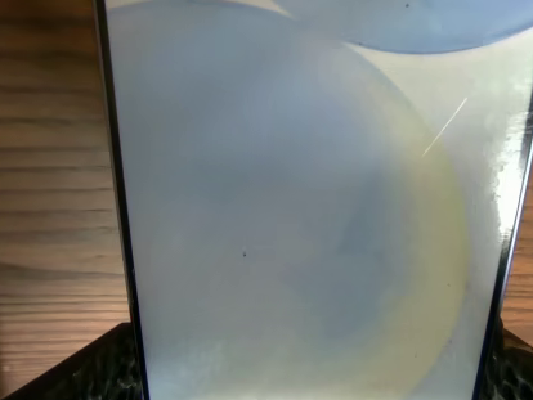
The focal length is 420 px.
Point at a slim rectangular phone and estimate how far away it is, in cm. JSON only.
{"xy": [327, 89], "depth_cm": 6.7}
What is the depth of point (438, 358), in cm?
8.5
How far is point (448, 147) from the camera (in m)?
0.07
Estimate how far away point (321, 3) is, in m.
0.06
